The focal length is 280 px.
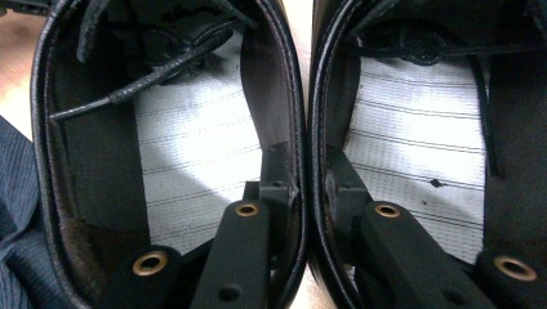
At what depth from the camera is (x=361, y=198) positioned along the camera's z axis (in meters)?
0.08

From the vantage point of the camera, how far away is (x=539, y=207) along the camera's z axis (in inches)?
4.93

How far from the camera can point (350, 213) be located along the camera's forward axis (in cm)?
7.7

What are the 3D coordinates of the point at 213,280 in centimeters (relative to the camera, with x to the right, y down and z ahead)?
(-1.1, 2.4, 5.2)

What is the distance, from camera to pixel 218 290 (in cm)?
5.0

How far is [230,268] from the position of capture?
0.06m

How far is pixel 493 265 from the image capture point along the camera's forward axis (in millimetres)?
56

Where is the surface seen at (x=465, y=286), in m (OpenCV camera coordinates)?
(0.034, 0.024, 0.050)

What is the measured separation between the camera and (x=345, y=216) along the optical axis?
7.8cm

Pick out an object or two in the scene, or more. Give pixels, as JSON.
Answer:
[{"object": "loose lace", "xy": [149, 77]}]

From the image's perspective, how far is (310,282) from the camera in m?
0.14
